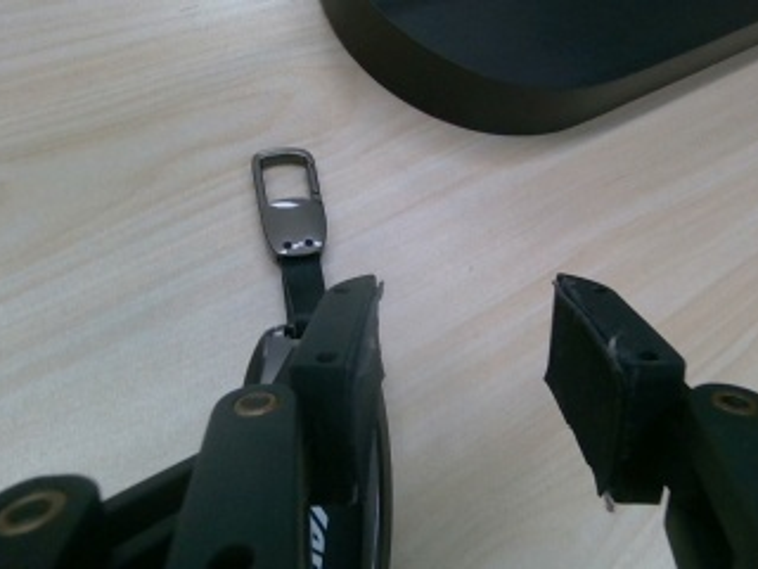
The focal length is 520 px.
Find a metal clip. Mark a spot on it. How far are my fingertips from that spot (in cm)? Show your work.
Where the fingertips would meet: at (461, 318), depth ≈ 11.4 cm
Metal clip: at (292, 216), depth ≈ 16.6 cm
Ahead = object depth - fingertip depth = 16.6 - 11.4 = 5.2 cm
Right of the fingertips ≈ -5.0 cm
Down from the fingertips ≈ -2.9 cm
Distance = √(ahead² + right² + down²) = √(5.2² + (-5.0)² + (-2.9)²) = 7.8 cm
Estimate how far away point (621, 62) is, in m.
0.24
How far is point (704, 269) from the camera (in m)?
0.21
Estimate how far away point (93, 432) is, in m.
0.14
